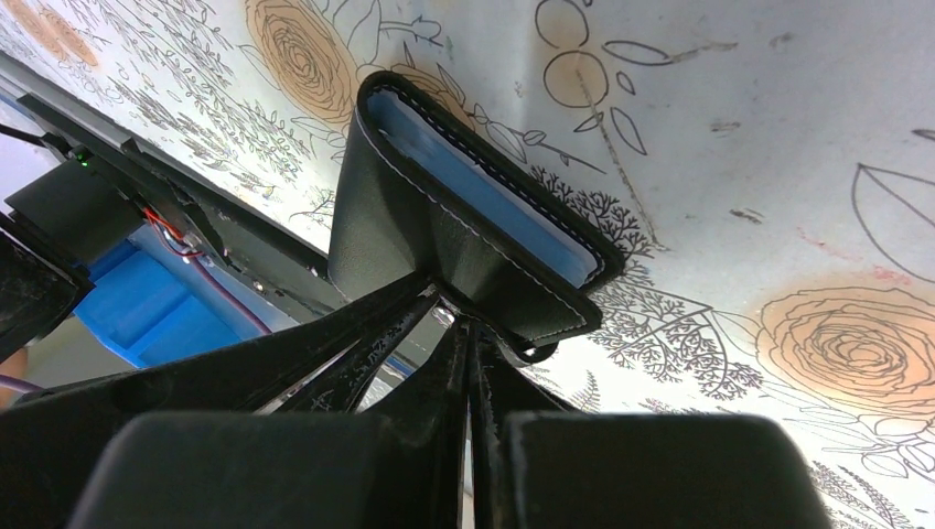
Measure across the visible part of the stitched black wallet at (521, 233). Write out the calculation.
Real size ≈ 7.9 cm
Endpoints: (339, 175), (621, 266)
Apparent size = √((621 - 339)² + (266 - 175)²) = 296 px
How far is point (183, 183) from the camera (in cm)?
28.2
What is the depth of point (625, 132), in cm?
8.7
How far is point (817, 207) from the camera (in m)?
0.076
